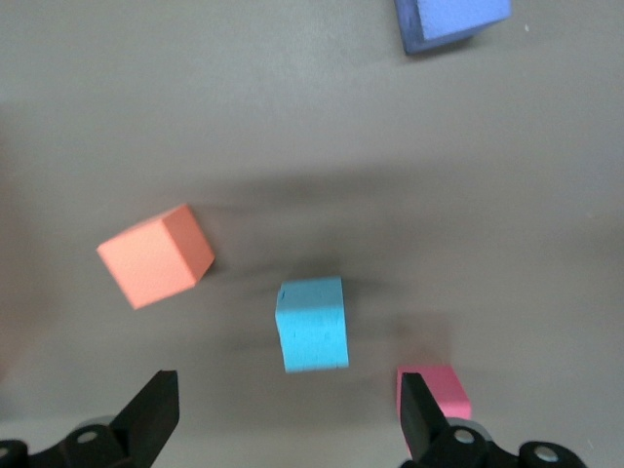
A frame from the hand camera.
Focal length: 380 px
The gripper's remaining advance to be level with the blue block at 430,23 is 109mm.
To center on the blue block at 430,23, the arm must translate right.
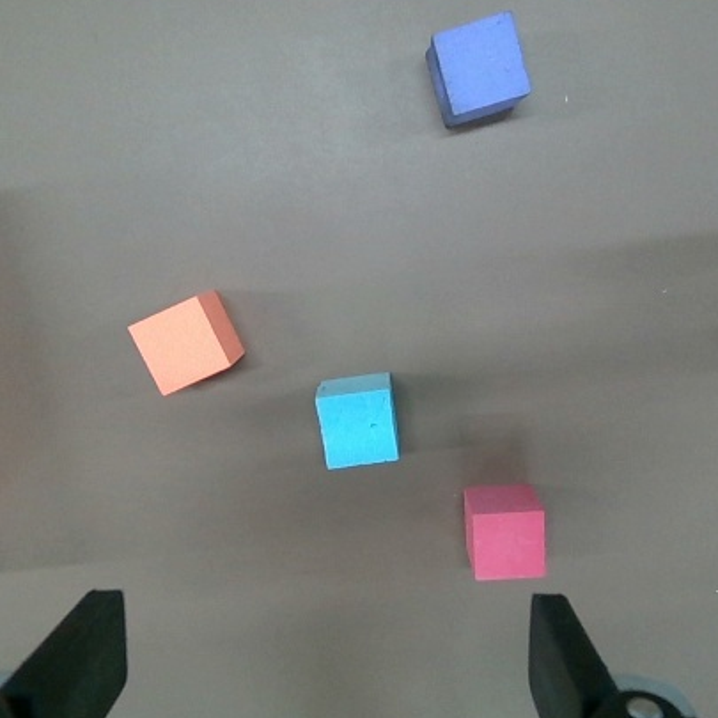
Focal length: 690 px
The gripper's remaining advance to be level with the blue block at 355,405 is 364mm.
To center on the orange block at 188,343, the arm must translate left.
